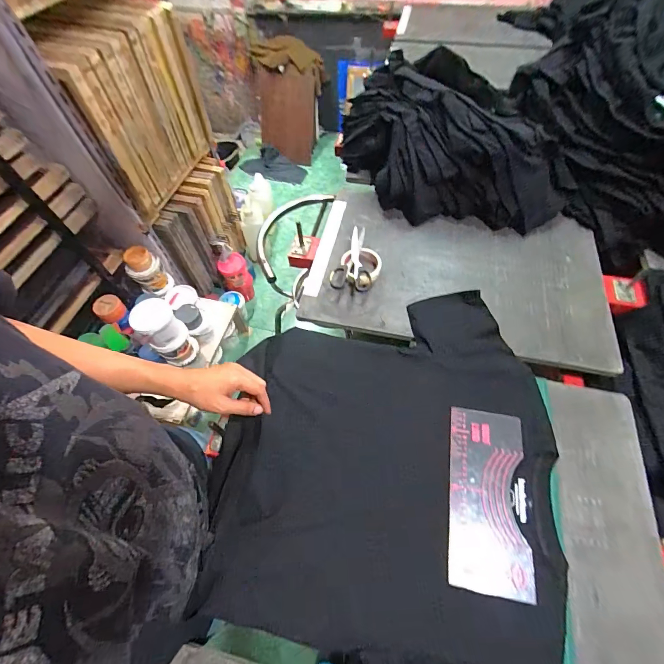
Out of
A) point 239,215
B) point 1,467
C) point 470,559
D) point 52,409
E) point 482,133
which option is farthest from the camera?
point 239,215

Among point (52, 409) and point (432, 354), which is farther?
point (432, 354)

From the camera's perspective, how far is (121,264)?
1.386 metres

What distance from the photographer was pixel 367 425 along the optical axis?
24.37 inches

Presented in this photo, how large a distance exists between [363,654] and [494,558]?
22.1 centimetres

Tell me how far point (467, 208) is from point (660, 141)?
0.392 metres

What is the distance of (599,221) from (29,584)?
114.7cm

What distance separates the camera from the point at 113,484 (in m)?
0.266

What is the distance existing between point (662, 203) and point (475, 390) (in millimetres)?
642

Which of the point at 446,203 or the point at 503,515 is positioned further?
the point at 446,203

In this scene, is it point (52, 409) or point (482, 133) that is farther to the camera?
point (482, 133)

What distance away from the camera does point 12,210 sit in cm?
103.5

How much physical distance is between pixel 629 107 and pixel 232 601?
4.129 ft

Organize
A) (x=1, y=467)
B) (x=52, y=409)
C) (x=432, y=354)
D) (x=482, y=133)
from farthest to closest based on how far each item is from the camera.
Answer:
(x=482, y=133) → (x=432, y=354) → (x=52, y=409) → (x=1, y=467)

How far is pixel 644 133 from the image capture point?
73.6cm

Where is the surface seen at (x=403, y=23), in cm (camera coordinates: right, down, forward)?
(32.9, -141.7, 156.3)

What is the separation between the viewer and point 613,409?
1.970 ft

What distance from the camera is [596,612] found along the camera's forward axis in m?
0.461

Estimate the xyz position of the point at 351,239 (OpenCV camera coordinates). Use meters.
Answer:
(0.048, -0.229, 0.840)

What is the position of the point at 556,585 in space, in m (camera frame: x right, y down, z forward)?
(0.317, 0.358, 0.480)

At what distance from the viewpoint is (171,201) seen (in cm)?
142.6

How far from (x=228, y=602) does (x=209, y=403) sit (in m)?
0.277

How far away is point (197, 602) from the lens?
47.2 centimetres
